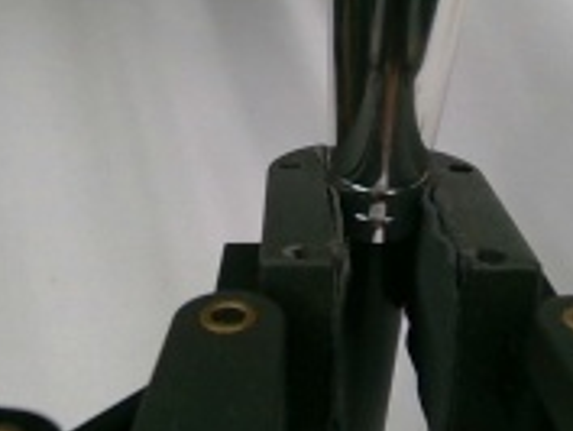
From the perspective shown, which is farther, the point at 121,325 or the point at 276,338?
the point at 121,325

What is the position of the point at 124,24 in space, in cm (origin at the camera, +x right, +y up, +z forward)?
(-5.3, 6.2, 22.5)

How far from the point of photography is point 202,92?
211 millimetres

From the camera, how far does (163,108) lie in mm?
210

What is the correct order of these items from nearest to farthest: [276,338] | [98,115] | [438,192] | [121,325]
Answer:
[276,338]
[438,192]
[121,325]
[98,115]

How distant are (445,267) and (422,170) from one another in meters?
0.017

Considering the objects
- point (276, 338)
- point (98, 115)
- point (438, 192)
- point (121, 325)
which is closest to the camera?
point (276, 338)

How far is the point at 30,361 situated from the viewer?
7.29 inches

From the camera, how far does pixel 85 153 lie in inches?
8.19

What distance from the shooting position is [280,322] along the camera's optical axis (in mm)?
69

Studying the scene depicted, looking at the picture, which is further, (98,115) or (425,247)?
(98,115)

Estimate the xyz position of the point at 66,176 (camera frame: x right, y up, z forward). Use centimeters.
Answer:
(-6.4, 1.2, 20.6)

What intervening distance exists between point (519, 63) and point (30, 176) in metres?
0.146

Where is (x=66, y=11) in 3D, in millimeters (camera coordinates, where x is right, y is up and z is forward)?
(-74, 68, 231)

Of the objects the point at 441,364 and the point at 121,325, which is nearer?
the point at 441,364

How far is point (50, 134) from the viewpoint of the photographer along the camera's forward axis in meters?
0.213

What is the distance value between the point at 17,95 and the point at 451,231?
0.584 feet

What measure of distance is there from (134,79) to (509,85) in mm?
112

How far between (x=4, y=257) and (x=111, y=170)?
38 millimetres

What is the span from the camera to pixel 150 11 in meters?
0.227

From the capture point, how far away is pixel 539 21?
204mm

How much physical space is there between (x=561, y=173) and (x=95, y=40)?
14.8cm

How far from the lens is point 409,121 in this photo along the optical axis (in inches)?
3.33
